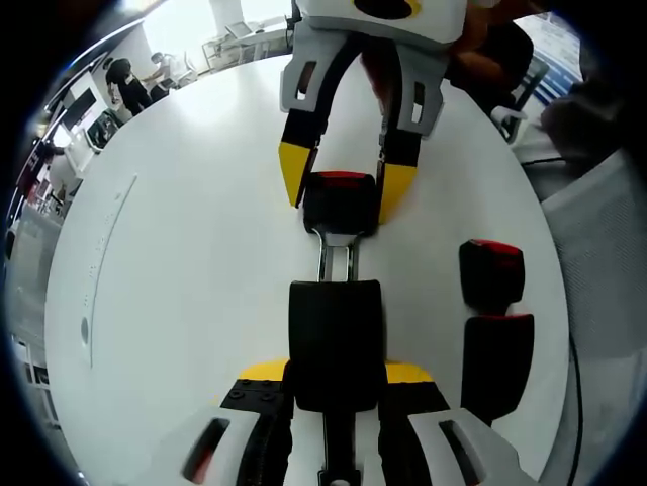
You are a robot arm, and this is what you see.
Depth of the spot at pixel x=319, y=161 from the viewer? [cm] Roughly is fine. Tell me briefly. 18 cm or so.
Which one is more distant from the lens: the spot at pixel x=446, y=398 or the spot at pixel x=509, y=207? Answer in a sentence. The spot at pixel x=509, y=207, it's more distant.
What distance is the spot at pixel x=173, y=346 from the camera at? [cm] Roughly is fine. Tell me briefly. About 13 cm.
